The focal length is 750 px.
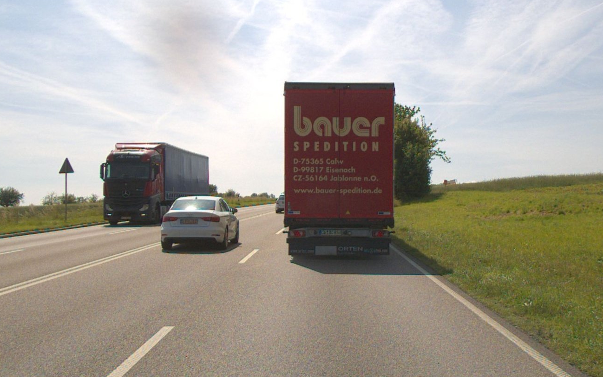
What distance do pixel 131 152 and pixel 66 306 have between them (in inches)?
1177

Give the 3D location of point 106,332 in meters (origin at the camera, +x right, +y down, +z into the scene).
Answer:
(-2.12, 1.50, 8.24)

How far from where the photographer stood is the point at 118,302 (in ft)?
34.6

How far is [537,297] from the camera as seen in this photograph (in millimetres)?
10004

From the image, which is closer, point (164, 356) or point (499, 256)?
point (164, 356)

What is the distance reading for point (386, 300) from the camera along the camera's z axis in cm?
1062

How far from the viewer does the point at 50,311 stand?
9765 mm

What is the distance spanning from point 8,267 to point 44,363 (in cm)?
961

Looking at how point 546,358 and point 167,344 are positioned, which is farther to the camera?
point 167,344

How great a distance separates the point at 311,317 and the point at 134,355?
280 centimetres

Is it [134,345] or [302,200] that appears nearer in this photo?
[134,345]

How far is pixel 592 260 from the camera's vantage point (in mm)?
15389

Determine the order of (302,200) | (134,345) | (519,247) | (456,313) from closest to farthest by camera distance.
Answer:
(134,345) → (456,313) → (302,200) → (519,247)

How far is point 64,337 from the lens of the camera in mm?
7951

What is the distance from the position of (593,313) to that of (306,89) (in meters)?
9.41

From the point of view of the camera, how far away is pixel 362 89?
16.9 meters

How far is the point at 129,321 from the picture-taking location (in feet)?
29.3

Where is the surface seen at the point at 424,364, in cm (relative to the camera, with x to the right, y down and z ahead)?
(111, 151, 673)

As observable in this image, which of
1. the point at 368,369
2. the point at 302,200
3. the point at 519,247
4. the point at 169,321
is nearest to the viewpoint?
the point at 368,369

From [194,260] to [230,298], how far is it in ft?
20.9

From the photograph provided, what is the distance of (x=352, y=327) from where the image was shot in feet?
28.2

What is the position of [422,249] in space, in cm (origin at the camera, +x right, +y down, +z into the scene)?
(326, 157, 2005)

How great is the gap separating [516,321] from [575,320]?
0.69m
